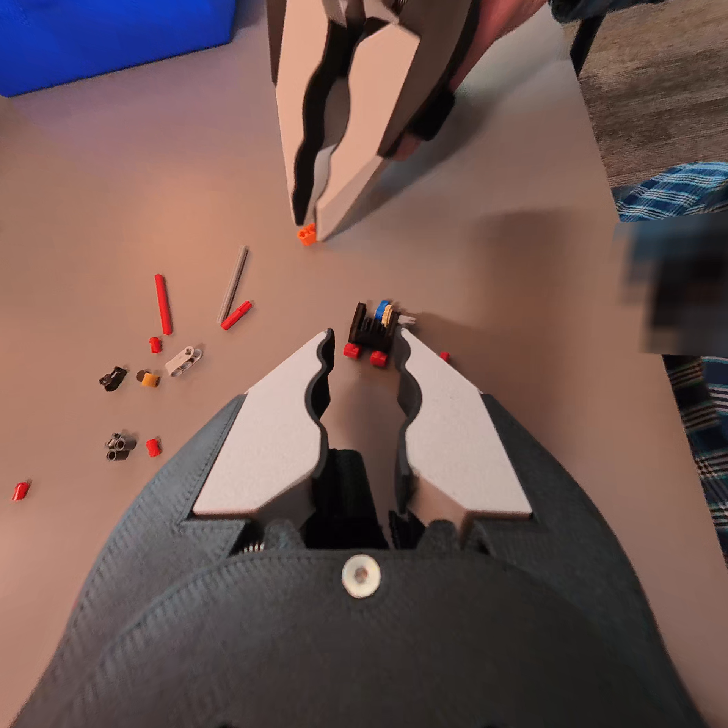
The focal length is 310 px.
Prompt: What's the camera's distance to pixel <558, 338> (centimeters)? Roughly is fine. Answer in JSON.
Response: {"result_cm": 16}

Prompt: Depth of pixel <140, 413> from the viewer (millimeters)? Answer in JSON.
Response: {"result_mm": 195}

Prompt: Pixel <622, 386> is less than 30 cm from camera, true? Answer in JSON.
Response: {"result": true}

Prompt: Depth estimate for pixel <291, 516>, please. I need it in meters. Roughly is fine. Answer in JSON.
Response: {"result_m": 0.07}

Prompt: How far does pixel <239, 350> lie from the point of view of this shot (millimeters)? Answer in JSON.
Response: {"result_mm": 192}

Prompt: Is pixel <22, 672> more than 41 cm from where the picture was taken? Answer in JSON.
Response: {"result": false}

